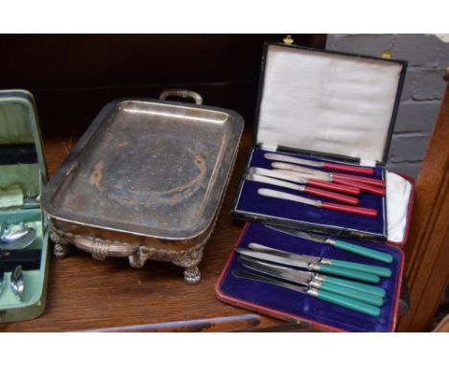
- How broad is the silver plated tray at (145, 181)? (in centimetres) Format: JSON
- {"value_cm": 22.8}
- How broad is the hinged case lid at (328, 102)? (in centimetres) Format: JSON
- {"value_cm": 18.1}
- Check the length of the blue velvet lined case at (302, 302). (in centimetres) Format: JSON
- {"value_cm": 19.3}
